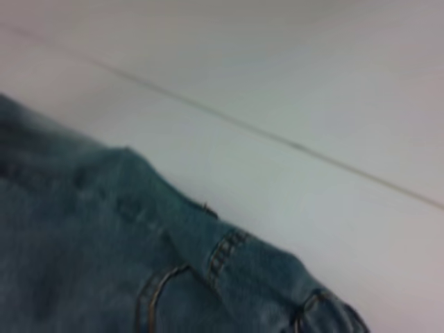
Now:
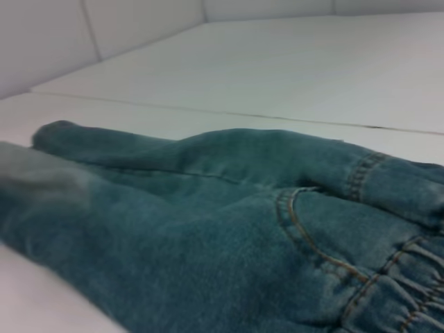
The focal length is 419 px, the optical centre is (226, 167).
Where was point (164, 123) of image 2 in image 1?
[86, 92]
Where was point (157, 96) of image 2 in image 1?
[90, 41]
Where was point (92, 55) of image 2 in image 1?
out of view
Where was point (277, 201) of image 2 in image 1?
[140, 297]
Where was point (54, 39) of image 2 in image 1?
out of view
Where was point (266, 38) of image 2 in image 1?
out of view
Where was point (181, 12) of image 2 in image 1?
out of view
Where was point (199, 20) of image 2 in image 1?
out of view
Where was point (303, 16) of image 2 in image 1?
out of view
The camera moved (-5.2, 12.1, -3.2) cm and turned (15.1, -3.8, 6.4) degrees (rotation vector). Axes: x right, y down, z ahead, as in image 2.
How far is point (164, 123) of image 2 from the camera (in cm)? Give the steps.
Same point in image 1: (86, 92)
Lens distortion: small
Corrected for the turn = (86, 92) rotated by (-15.1, 3.8, -6.4) degrees = (116, 218)
Disparity in y = 218 - 123 = 95 px
Pixels from centre = 218 - 167 = 51 px
Depth = (focal length · move down - pixels from centre · move ahead) / disparity = (419 · 12.1 - 51 · (-3.2)) / 95 = (5069.9 - (-163.2)) / 95 = 5233.1 / 95 = 55.1 cm
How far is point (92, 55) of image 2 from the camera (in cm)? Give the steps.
Same point in image 1: out of view, so can't triangulate
Depth by eye ≈ 94.6 cm
